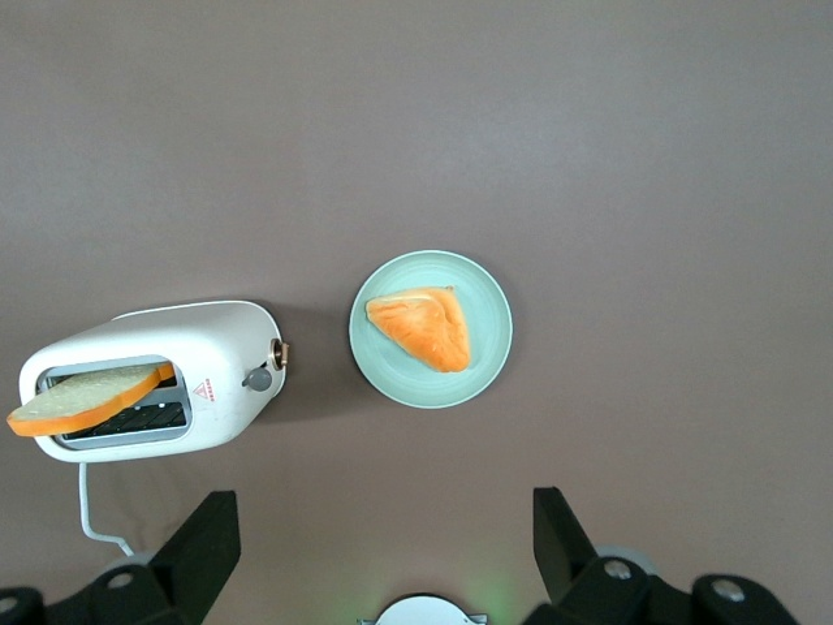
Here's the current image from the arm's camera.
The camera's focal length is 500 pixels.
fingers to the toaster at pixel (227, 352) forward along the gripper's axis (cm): 33.5
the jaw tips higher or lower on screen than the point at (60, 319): lower
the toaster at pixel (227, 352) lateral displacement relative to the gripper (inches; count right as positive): -7.2
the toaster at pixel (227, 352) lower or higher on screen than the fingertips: higher
